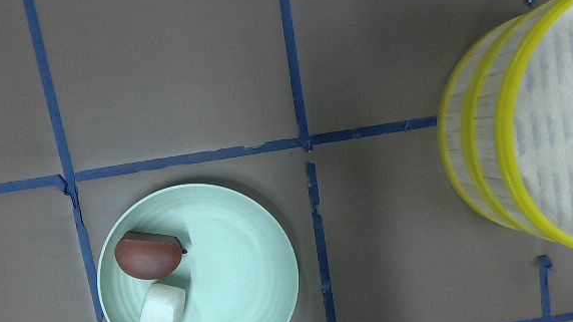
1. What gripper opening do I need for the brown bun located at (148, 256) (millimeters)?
About 63 mm
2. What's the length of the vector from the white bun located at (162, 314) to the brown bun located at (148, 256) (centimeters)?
About 5.8 cm
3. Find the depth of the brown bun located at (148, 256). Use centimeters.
About 45.0 cm
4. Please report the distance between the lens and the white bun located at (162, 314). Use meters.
About 0.451 m
